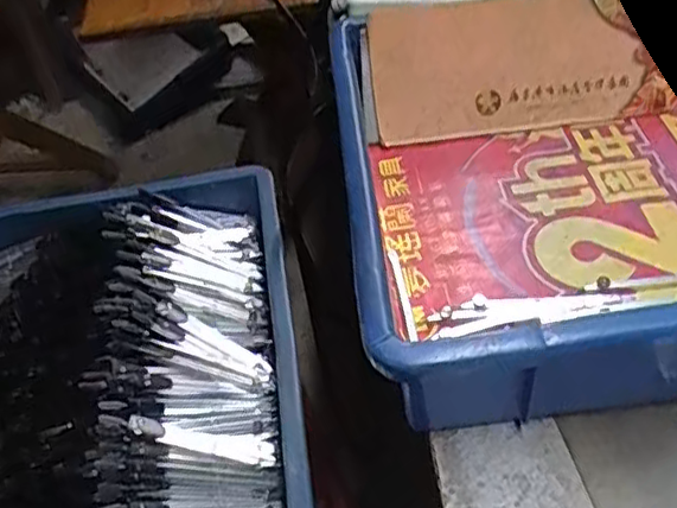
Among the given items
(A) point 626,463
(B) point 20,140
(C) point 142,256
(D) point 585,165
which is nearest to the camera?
(A) point 626,463

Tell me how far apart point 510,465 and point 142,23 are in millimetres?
664

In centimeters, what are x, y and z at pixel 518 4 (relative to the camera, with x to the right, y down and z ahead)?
(10.8, -14.8, 44.9)

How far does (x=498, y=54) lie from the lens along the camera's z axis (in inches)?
18.17

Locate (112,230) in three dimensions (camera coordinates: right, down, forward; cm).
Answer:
(-18.3, -1.8, 61.2)

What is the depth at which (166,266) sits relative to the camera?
0.57m

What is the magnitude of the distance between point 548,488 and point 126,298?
34.9 cm

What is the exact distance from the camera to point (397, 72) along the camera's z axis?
0.47m

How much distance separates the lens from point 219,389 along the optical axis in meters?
0.51

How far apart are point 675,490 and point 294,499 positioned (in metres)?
0.21

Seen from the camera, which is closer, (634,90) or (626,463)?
(626,463)

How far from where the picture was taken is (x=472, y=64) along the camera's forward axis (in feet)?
1.53

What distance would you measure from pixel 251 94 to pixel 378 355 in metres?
1.18

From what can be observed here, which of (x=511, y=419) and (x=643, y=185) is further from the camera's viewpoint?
(x=643, y=185)

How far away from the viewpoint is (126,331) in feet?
1.76

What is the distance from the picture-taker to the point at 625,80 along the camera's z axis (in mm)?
465

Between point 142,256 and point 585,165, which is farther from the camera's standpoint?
point 142,256

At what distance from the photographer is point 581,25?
1.486ft

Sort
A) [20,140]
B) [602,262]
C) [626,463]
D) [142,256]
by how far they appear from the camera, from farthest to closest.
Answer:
[20,140] > [142,256] > [602,262] > [626,463]

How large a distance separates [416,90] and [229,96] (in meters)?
1.12

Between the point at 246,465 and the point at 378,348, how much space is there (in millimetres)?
226

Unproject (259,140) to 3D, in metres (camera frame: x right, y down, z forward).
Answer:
(-0.140, -0.199, 1.336)

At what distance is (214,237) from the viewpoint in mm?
623
